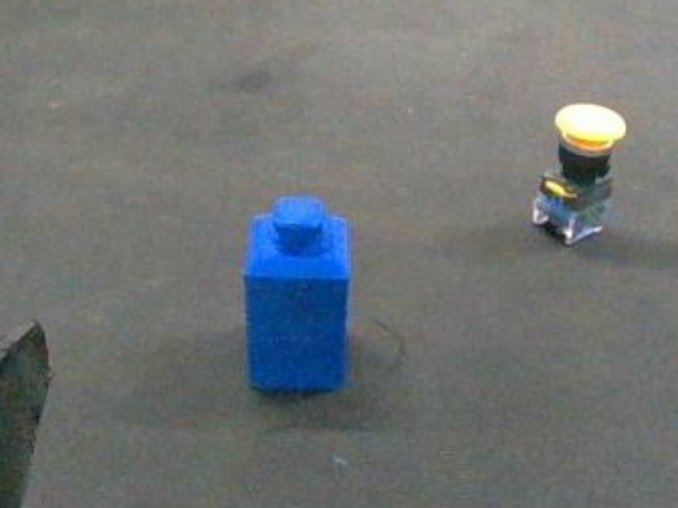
Question: Depth-wise, the surface at (422, 53) or the surface at (384, 357): which comes first? Use a full sentence.
Answer: The surface at (422, 53) and the surface at (384, 357) differ in depth, and the closer of them is the surface at (384, 357).

Question: Which is the more distant of the surface at (344, 71) and the surface at (432, 21)? Use a full sentence.
Answer: Given the surface at (344, 71) and the surface at (432, 21), the farther one from the lens is the surface at (432, 21).

Question: Length of the straight line joining the surface at (378, 454) and the surface at (432, 21)? Use a full sentence.
Answer: The segment joining the surface at (378, 454) and the surface at (432, 21) has a length of 0.582 m.

Question: Report the depth difference of the surface at (487, 148) with respect to the surface at (378, 454). Use a full sentence.
Answer: The surface at (487, 148) is more remote from the camera than the surface at (378, 454) by 0.238 m.

